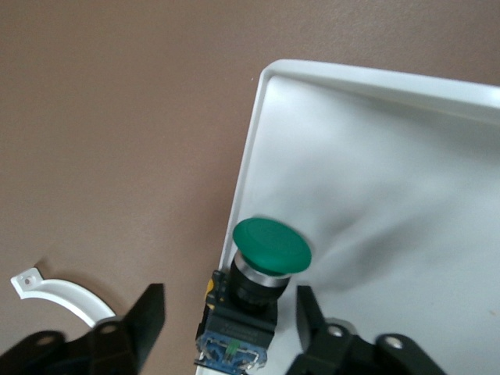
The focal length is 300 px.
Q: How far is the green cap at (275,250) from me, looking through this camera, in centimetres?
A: Approximately 13.9 centimetres.
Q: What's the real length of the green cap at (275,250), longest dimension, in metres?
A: Approximately 0.039 metres.
